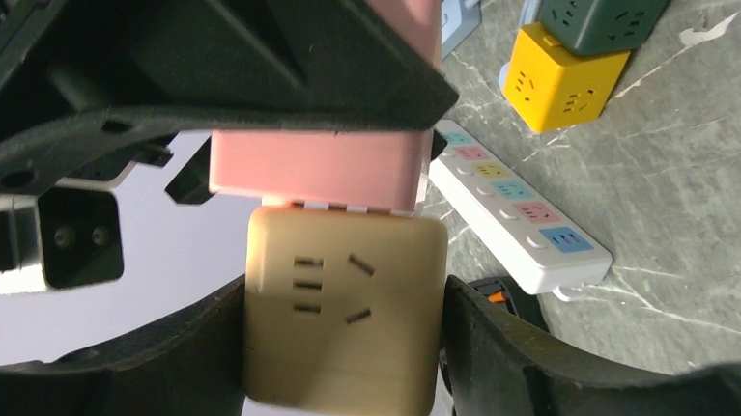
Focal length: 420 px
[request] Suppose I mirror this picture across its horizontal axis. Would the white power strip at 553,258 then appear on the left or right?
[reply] right
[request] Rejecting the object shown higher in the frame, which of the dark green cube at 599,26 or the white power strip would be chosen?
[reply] the white power strip
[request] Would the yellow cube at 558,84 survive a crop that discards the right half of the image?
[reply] no
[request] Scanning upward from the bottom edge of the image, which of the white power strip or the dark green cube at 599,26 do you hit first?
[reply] the white power strip
